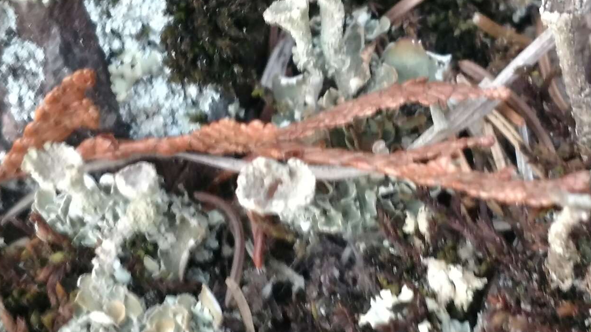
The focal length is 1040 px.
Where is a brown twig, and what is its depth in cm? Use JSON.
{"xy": [270, 135], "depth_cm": 8.5}
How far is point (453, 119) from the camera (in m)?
0.089
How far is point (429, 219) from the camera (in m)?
0.086
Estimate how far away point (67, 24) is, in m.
0.089
